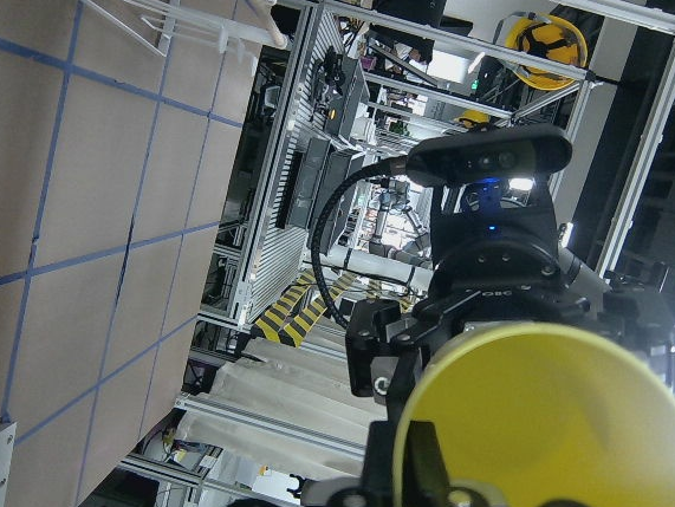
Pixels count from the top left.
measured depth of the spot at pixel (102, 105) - 704 millimetres.
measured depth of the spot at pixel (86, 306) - 819 millimetres.
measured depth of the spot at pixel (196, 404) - 1494 millimetres.
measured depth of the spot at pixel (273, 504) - 114 millimetres.
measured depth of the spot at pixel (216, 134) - 1159 millimetres.
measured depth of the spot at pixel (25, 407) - 732 millimetres.
